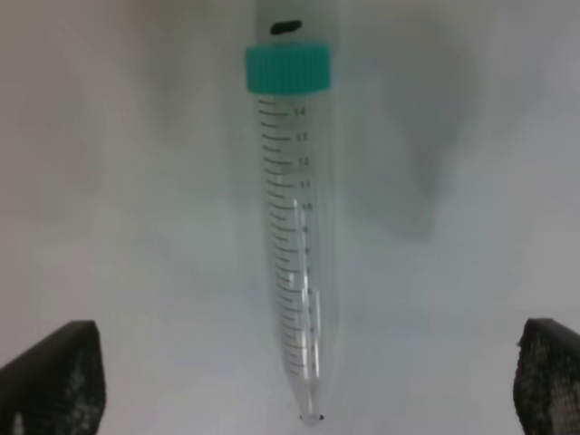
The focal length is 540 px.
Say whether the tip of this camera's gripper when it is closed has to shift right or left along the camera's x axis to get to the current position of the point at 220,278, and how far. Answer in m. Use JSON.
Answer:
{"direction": "left", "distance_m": 0.026}

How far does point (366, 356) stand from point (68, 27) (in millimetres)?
134

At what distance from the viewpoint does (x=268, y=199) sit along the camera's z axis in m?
0.17

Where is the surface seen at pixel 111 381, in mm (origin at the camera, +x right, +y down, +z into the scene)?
(-61, 55, 191)

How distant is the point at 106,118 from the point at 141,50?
0.074 feet

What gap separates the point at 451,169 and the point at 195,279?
0.282 feet

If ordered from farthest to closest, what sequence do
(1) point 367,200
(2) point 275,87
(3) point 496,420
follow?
(3) point 496,420
(1) point 367,200
(2) point 275,87

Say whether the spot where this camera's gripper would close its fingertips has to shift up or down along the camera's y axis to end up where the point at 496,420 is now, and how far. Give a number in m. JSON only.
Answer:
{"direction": "down", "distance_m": 0.037}

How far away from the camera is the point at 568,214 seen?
0.16 m

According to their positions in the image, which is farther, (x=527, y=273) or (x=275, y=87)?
(x=527, y=273)

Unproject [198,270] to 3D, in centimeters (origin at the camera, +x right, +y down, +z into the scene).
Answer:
(-2.9, 1.6, 17.5)

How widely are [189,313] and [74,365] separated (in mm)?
76

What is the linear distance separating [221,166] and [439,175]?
0.06 metres

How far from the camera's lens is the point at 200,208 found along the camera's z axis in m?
0.17

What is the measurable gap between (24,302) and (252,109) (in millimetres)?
101

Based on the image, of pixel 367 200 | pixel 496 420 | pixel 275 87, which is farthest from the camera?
pixel 496 420

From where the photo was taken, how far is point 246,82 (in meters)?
0.15

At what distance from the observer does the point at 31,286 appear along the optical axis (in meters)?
0.18

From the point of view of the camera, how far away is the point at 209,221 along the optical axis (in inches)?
6.64

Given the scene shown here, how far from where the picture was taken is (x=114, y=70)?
155mm

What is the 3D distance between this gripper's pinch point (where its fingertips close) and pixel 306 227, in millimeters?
55

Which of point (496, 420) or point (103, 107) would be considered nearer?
point (103, 107)

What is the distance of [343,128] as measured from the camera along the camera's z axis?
0.16 meters

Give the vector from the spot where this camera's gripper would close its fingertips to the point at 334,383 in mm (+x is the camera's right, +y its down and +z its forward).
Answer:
(11, 24, 66)

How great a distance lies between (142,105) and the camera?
15.8 centimetres

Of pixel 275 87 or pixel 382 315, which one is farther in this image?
pixel 382 315

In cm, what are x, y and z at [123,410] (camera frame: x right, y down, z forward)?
(-5.8, 6.7, 19.5)
